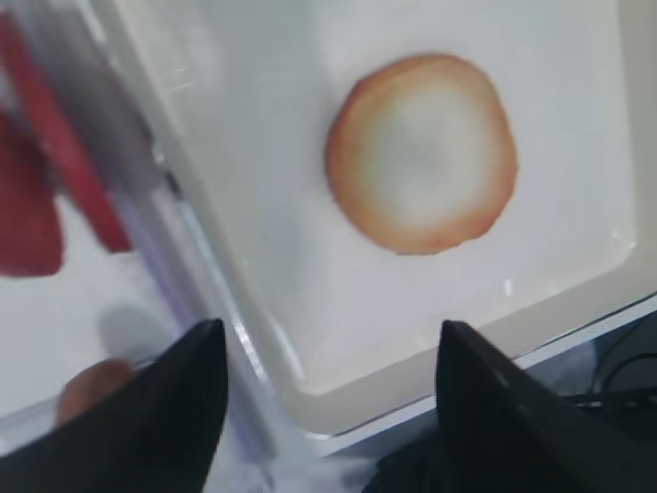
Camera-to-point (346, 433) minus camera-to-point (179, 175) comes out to 6 cm.
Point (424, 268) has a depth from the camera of 27 cm.
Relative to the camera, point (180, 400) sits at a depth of 9 cm.
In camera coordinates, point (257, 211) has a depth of 24 cm.
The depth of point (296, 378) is 28 cm.
